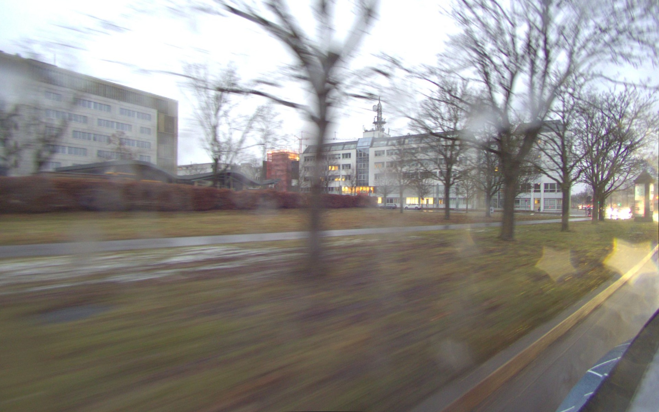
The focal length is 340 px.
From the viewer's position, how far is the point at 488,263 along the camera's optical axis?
8070 millimetres

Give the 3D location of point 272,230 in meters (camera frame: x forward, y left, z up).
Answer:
(15.04, 2.35, -1.19)

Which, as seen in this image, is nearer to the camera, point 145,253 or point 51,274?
point 51,274

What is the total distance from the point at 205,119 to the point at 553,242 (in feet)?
40.8

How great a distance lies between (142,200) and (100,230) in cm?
1118

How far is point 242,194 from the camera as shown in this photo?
32.1m

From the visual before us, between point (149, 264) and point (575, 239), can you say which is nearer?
point (149, 264)

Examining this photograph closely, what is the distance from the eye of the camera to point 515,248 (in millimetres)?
10933

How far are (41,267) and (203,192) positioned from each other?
22223 mm

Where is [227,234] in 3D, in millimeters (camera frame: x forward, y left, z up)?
(13289, 3810, -1209)

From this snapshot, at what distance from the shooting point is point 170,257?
26.1 ft

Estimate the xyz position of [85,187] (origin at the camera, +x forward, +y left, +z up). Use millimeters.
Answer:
(21268, 14950, 859)

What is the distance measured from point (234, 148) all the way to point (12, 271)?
32.5 meters

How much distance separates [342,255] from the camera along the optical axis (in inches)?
340

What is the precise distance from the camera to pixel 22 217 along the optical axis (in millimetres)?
18094

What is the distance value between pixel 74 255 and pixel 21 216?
15.1 metres

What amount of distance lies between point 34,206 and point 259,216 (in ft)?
45.7

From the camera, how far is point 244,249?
9.17 m

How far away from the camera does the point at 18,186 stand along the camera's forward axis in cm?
1850

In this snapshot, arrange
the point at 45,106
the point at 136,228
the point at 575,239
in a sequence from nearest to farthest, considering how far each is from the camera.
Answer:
the point at 575,239 < the point at 136,228 < the point at 45,106

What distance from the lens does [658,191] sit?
34.6 m

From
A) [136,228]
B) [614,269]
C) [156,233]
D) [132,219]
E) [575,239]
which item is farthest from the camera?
[132,219]

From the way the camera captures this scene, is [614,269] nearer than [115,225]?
Yes
